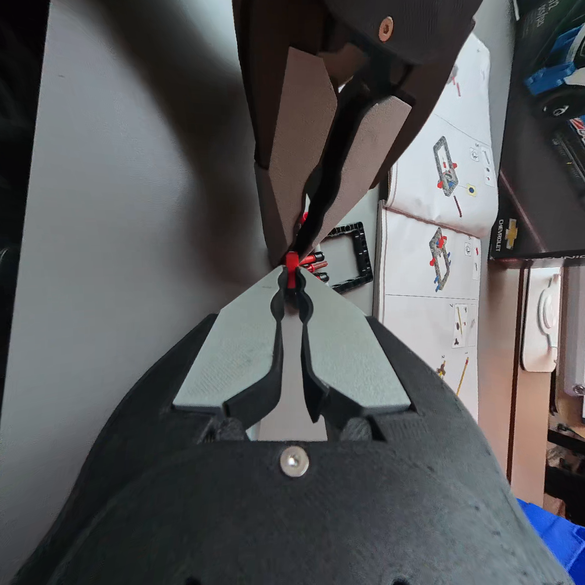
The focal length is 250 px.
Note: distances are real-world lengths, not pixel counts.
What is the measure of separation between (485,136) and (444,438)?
42.1 cm

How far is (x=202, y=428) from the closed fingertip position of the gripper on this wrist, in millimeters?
107

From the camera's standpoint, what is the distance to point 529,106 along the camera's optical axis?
0.35 m

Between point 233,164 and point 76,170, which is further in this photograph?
point 233,164

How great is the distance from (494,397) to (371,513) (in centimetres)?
45.0

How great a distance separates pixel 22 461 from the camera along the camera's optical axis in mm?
123

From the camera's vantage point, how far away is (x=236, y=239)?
0.17 meters

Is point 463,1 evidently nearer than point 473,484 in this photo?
No

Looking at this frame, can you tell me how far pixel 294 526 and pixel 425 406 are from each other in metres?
0.04

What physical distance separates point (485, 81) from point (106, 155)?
1.524 ft

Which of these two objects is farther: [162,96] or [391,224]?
[391,224]

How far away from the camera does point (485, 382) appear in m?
0.35

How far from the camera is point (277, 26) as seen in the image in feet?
0.26

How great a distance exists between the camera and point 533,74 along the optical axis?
347 millimetres

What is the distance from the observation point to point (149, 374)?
2.85 inches

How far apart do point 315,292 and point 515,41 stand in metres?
0.57

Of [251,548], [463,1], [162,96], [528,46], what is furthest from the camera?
[528,46]

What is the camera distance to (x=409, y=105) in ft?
0.37

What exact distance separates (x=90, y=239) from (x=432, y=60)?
0.18m

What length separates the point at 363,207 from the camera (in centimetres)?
23.3

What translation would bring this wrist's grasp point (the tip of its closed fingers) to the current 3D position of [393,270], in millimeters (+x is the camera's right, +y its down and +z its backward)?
(102, -8, -94)

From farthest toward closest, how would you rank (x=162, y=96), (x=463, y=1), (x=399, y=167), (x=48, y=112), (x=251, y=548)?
(x=399, y=167) → (x=162, y=96) → (x=48, y=112) → (x=463, y=1) → (x=251, y=548)

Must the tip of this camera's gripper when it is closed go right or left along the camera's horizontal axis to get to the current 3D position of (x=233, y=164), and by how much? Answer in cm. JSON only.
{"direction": "left", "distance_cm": 4.1}

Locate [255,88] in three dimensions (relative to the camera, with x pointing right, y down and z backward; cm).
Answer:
(-1.3, -7.4, -8.9)

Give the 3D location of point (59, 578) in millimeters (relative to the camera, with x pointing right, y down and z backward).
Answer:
(-35, 43, -37)

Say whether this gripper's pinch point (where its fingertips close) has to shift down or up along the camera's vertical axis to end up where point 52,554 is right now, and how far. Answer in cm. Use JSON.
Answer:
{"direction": "down", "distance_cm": 5.8}

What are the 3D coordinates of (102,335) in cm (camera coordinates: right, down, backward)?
(-10.7, 2.4, -13.8)
